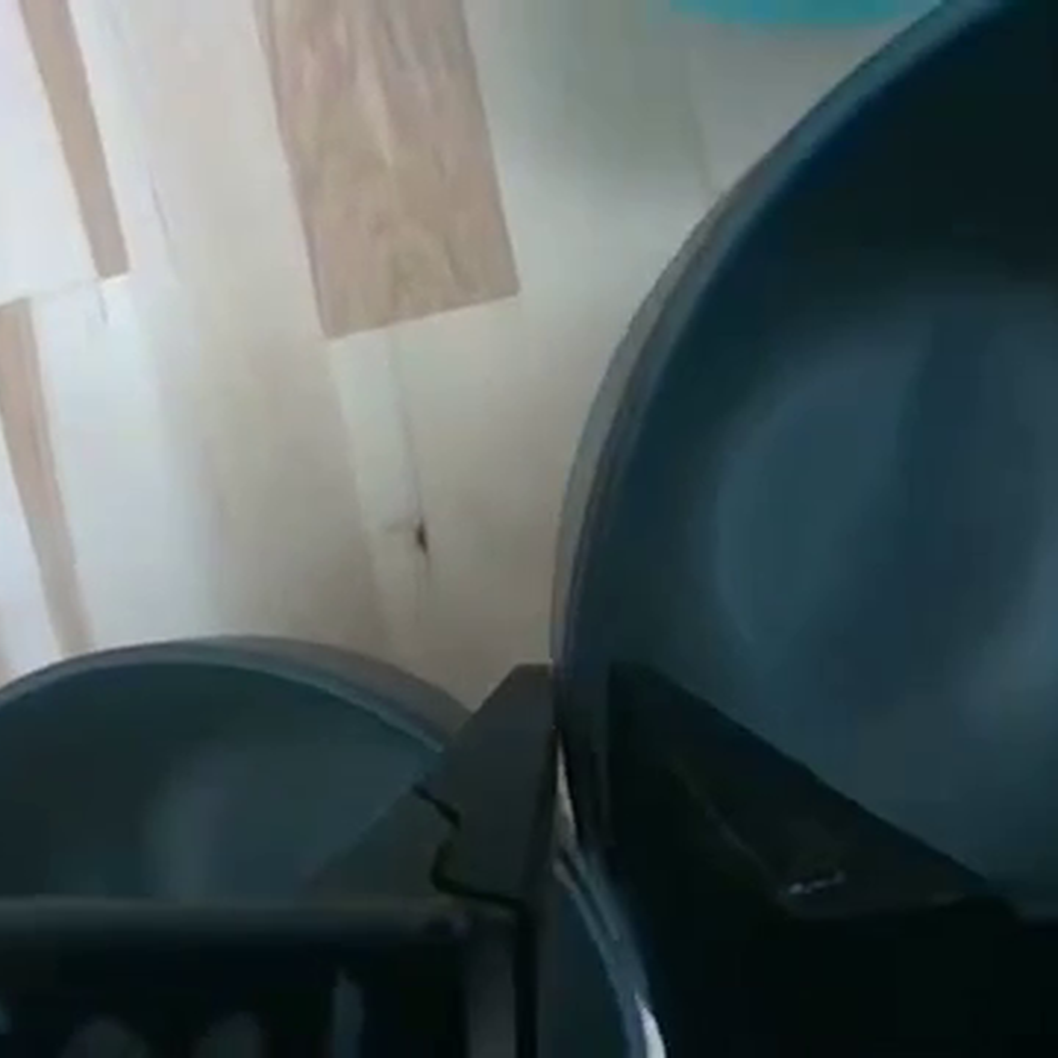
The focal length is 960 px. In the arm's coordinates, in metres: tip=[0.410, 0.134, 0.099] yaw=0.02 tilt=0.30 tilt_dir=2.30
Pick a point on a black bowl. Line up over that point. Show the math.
Black bowl: at (953, 442)
Where the gripper would land: (627, 555)
Offset right in the picture ≈ 0.048 m
Offset up in the picture ≈ 0.028 m
Picture right, in the arm's axes = (cos(yaw), sin(yaw)) = (cos(0.02), sin(0.02)) = (1.000, 0.020)
Picture up, in the arm's axes = (-sin(yaw), cos(yaw)) = (-0.020, 1.000)
Move = offset right · picture right + offset up · picture up = 0.048 · (1.000, 0.020) + 0.028 · (-0.020, 1.000) = (0.047, 0.029) m
Goal = tip + move = (0.410, 0.134) + (0.047, 0.029) = (0.457, 0.163) m
Length of the move = √(0.047² + 0.029²) = 0.055 m
Lined up before moving (within 0.02 m)? 0.055 ≥ 0.02, so no
